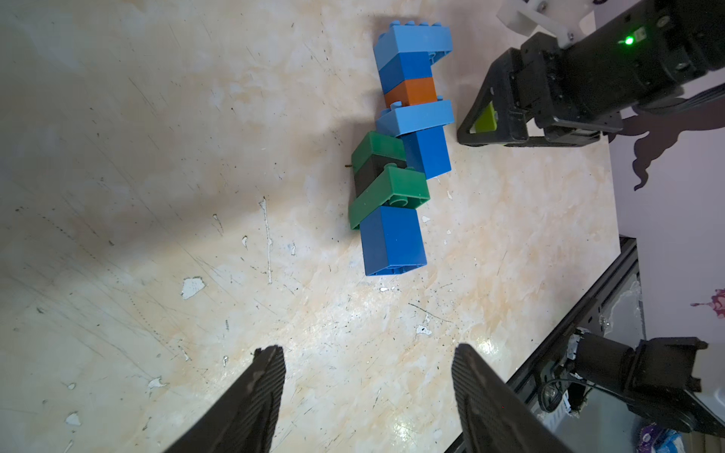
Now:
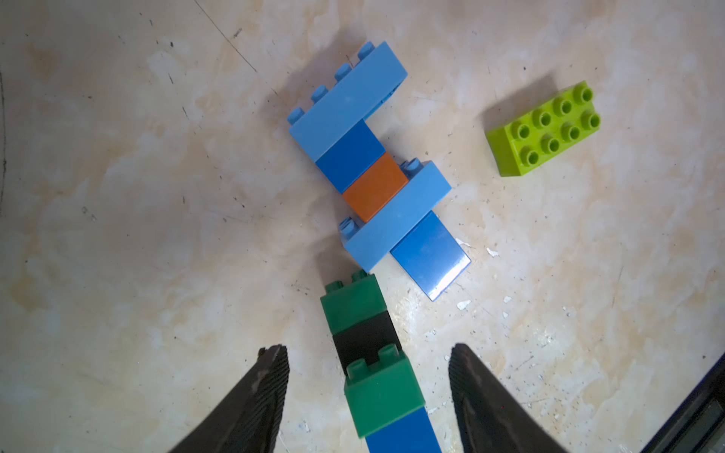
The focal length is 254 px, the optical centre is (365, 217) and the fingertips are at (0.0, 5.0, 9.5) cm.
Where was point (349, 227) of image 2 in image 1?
[398, 103]
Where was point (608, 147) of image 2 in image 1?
[513, 175]
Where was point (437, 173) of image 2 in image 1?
[450, 108]
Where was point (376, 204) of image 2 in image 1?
[418, 100]
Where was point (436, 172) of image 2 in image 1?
[450, 107]
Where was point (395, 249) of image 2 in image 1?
[420, 132]
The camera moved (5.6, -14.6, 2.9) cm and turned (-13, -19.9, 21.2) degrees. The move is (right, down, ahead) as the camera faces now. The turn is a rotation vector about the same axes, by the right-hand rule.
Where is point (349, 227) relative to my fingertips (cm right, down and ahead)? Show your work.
Same point in image 1: (398, 103)
Lens distortion: small
Without the rotation = (398, 103) rotated by (13, 19.9, -21.2) degrees = (437, -14)
Parallax in y = -14 - 227 = -241 px
Pixels from centre = -14 - 217 = -231 px
Depth = (focal length × move down - pixels from centre × move ahead) / parallax = (254 × (-14.6) - (-231) × 2.9) / (-241) = (-3708.4 - (-669.9)) / (-241) = -3038.5 / (-241) = 12.6 cm
Right of the camera = (x - centre x) × depth / focal length = (349 - 365) × 12.6 / 254 = -0.8 cm
Down from the camera = (y - centre y) × depth / focal length = (227 - 217) × 12.6 / 254 = 0.5 cm
From the fingertips = (right, down, depth) - fingertips = (-0.8, 0.5, 12.6) - (0.0, 5.0, 9.5) = (-0.8, -4.5, 3.1) cm
Is that point where the fingertips would close? no
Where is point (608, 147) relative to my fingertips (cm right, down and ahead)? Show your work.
Same point in image 1: (513, 175)
Lens distortion: small
Without the rotation = (513, 175) rotated by (13, 19.9, -21.2) degrees = (641, -13)
Parallax in y = -13 - 147 = -160 px
Pixels from centre = -13 - 217 = -230 px
Depth = (focal length × move down - pixels from centre × move ahead) / parallax = (254 × (-14.6) - (-230) × 2.9) / (-160) = (-3708.4 - (-667)) / (-160) = -3041.4 / (-160) = 19.0 cm
Right of the camera ≈ 18.3 cm
Down from the camera ≈ -4.9 cm
From the fingertips = (right, down, depth) - fingertips = (18.3, -4.9, 19.0) - (0.0, 5.0, 9.5) = (18.3, -9.9, 9.5) cm
Is that point where the fingertips would close? no
